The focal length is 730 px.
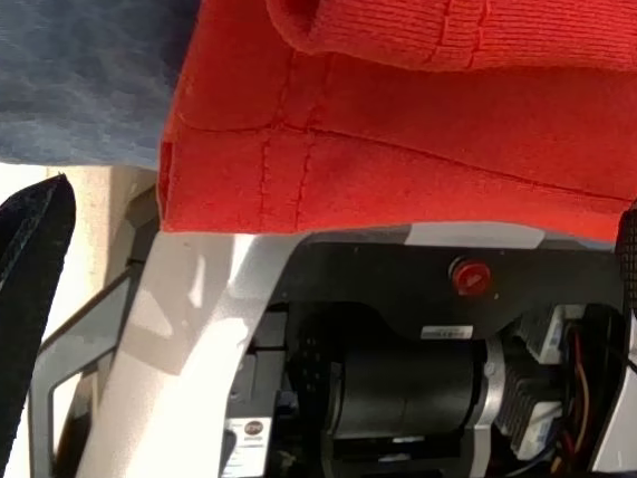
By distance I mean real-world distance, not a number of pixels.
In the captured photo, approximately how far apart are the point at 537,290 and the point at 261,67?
0.478 metres

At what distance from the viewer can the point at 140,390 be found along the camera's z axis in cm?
50.0

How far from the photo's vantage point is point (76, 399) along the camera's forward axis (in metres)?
0.517

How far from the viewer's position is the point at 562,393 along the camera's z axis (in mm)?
633

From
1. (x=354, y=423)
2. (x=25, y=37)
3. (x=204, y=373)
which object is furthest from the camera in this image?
(x=354, y=423)

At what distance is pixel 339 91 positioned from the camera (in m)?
0.112

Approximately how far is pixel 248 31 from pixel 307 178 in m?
0.028

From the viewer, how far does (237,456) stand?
0.576 m

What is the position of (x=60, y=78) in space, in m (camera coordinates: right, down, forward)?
(-0.040, -0.025, 0.110)

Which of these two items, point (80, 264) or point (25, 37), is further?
point (80, 264)

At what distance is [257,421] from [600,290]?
28.3 centimetres

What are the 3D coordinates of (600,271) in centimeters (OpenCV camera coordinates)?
(21.0, 2.5, 55.0)

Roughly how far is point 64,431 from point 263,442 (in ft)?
0.513

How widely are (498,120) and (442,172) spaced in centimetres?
1.3

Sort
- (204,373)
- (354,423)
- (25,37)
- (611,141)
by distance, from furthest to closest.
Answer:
(354,423), (204,373), (611,141), (25,37)

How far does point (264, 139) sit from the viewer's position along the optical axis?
0.370ft

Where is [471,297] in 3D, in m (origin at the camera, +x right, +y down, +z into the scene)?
(0.111, 0.043, 0.533)

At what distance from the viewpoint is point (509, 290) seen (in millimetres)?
539

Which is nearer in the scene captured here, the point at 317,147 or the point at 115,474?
the point at 317,147

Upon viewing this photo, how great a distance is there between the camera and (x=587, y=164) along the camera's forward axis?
0.438ft

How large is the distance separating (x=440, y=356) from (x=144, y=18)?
512mm

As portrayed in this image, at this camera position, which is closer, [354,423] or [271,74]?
[271,74]

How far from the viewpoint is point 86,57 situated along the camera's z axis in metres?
0.105
